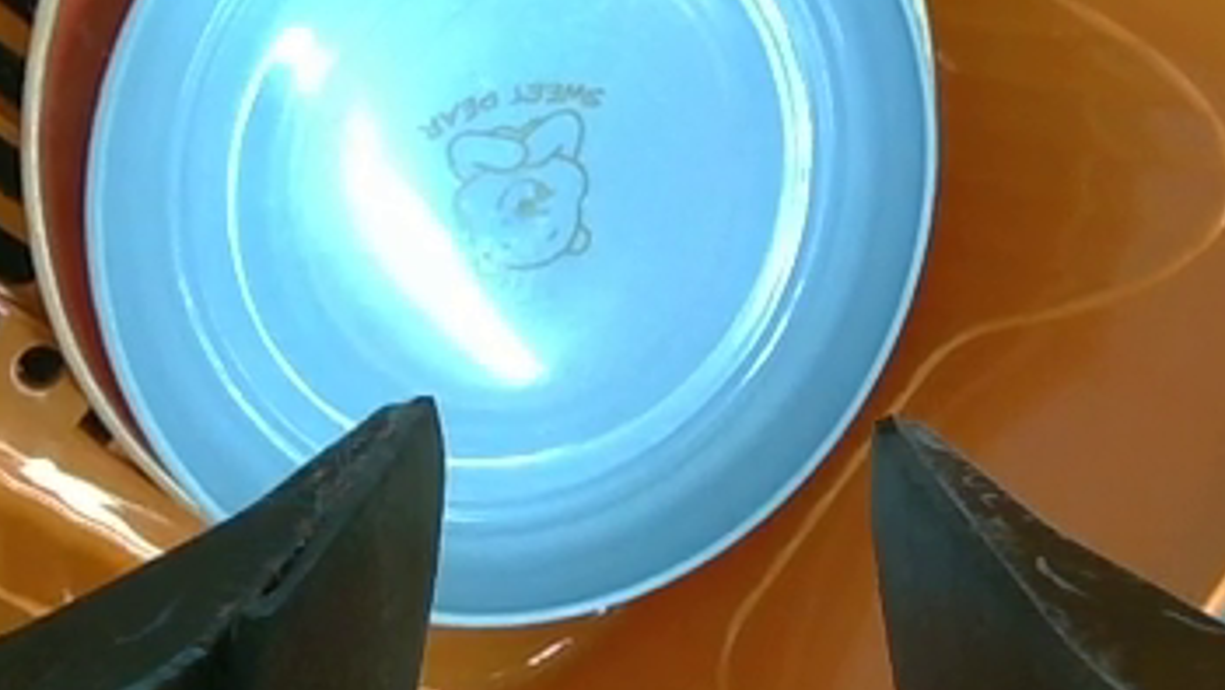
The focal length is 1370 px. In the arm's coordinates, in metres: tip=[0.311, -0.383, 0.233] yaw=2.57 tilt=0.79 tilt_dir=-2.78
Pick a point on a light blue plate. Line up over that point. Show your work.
Light blue plate: at (516, 103)
Where the gripper would land: (265, 176)
Error right in the image ≈ 0.058 m
Error up in the image ≈ 0.011 m
Image right, in the arm's axes = (cos(yaw), sin(yaw)) = (cos(2.57), sin(2.57)) = (-0.841, 0.541)
Image up, in the arm's axes = (-sin(yaw), cos(yaw)) = (-0.541, -0.841)
Move = error right × image right + error up × image up = 0.058 × (-0.841, 0.541) + 0.011 × (-0.541, -0.841) = (-0.055, 0.022) m
Goal = tip + move = (0.311, -0.383) + (-0.055, 0.022) = (0.256, -0.361) m
Distance to move = √((-0.055)² + 0.022²) = 0.059 m
Lined up to begin with (within 0.02 m)? 0.059 ≥ 0.02, so no
